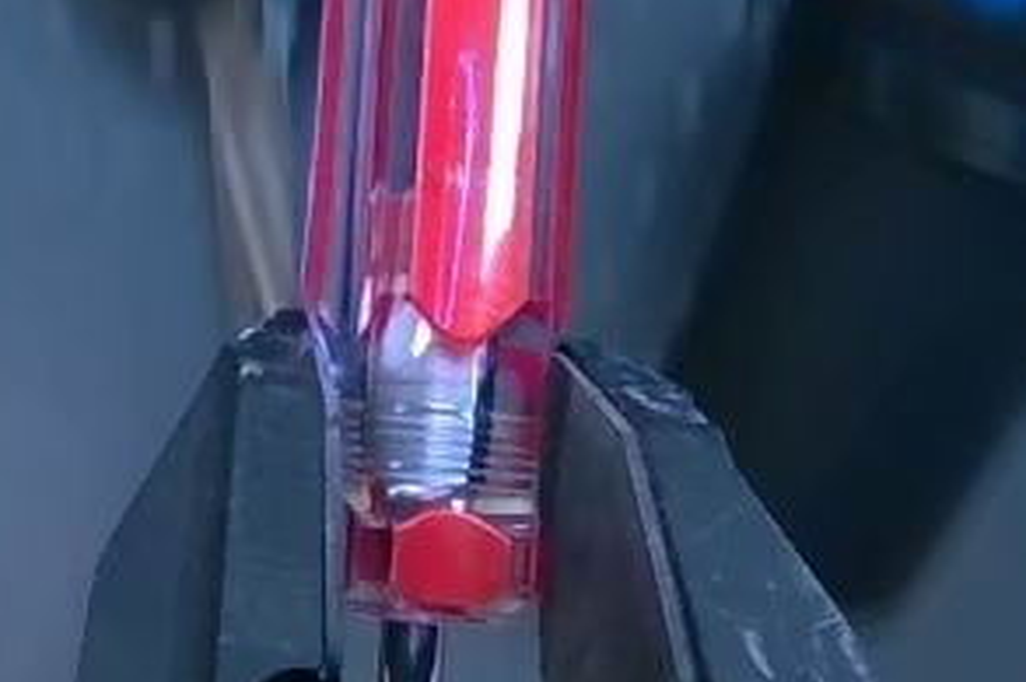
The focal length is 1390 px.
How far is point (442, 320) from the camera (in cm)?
11.8
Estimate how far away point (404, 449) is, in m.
0.116
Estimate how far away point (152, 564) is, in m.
0.090
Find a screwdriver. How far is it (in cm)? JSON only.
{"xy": [435, 264], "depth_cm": 11.9}
